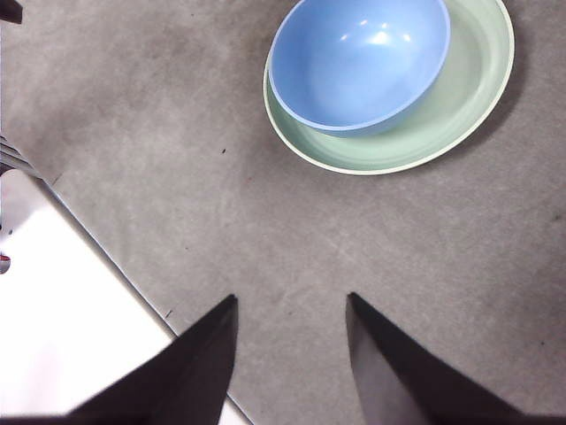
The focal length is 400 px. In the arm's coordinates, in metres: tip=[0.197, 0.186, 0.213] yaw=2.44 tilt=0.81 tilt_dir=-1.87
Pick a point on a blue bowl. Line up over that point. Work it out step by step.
Blue bowl: pixel (355, 64)
Spot straight below the gripper: (390, 340)
Error right in the image: about -0.009 m
Error up in the image: about 0.229 m
Image right, in the arm's axes = (cos(yaw), sin(yaw)) = (cos(2.44), sin(2.44)) = (-0.764, 0.645)
Image up, in the arm's axes = (-sin(yaw), cos(yaw)) = (-0.645, -0.764)
Move = error right * image right + error up * image up = -0.009 * (-0.764, 0.645) + 0.229 * (-0.645, -0.764) = (-0.141, -0.181) m
Goal = tip + move = (0.197, 0.186) + (-0.141, -0.181) = (0.056, 0.005) m
Distance to move = sqrt((-0.141)^2 + (-0.181)^2) = 0.229 m
Lined up before moving (within 0.02 m)? 0.229 >= 0.02, so no
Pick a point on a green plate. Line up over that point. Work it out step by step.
Green plate: pixel (466, 92)
Spot straight below the gripper: (390, 340)
Error right in the image: about 0.074 m
Error up in the image: about 0.185 m
Image right, in the arm's axes = (cos(yaw), sin(yaw)) = (cos(2.44), sin(2.44)) = (-0.764, 0.645)
Image up, in the arm's axes = (-sin(yaw), cos(yaw)) = (-0.645, -0.764)
Move = error right * image right + error up * image up = 0.074 * (-0.764, 0.645) + 0.185 * (-0.645, -0.764) = (-0.176, -0.094) m
Goal = tip + move = (0.197, 0.186) + (-0.176, -0.094) = (0.021, 0.092) m
Distance to move = sqrt((-0.176)^2 + (-0.094)^2) = 0.200 m
Lined up before moving (within 0.02 m)? 0.200 >= 0.02, so no
